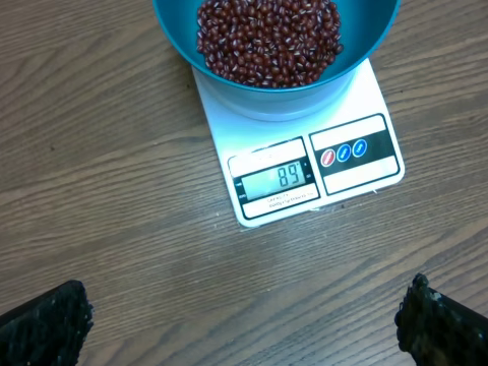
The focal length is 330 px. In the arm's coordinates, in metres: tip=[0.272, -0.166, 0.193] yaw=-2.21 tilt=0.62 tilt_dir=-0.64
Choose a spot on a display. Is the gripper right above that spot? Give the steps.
Display: at (283, 177)
Spot straight below the gripper: (249, 258)
Gap right in the image ≈ 0.027 m
Gap up in the image ≈ 0.069 m
Image right, in the arm's axes = (cos(yaw), sin(yaw)) = (cos(-2.21), sin(-2.21)) = (-0.597, -0.803)
Image up, in the arm's axes = (-sin(yaw), cos(yaw)) = (0.803, -0.597)
Move = gap right × image right + gap up × image up = 0.027 × (-0.597, -0.803) + 0.069 × (0.803, -0.597) = (0.039, -0.063) m
New position = tip + move = (0.272, -0.166) + (0.039, -0.063) = (0.311, -0.229) m
Length of the move = √(0.039² + (-0.063)²) = 0.074 m
Lined up (within 0.02 m)? 0.074 ≥ 0.02, so no
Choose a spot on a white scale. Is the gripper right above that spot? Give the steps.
White scale: at (305, 162)
Spot straight below the gripper: (249, 258)
Gap right in the image ≈ 0.047 m
Gap up in the image ≈ 0.082 m
Image right, in the arm's axes = (cos(yaw), sin(yaw)) = (cos(-2.21), sin(-2.21)) = (-0.597, -0.803)
Image up, in the arm's axes = (-sin(yaw), cos(yaw)) = (0.803, -0.597)
Move = gap right × image right + gap up × image up = 0.047 × (-0.597, -0.803) + 0.082 × (0.803, -0.597) = (0.038, -0.087) m
New position = tip + move = (0.272, -0.166) + (0.038, -0.087) = (0.310, -0.253) m
Length of the move = √(0.038² + (-0.087)²) = 0.095 m
Lined up (within 0.02 m)? 0.095 ≥ 0.02, so no
